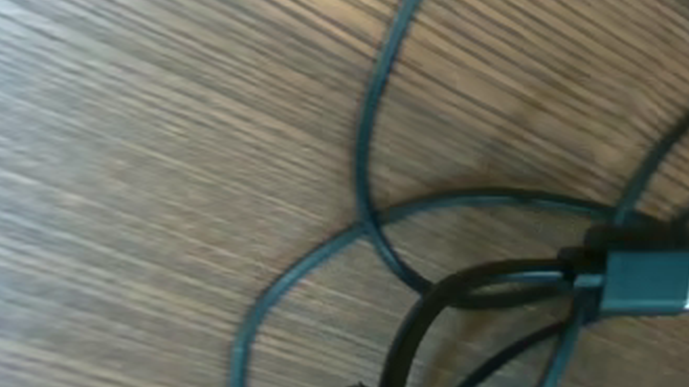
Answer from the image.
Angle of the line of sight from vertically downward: 17 degrees
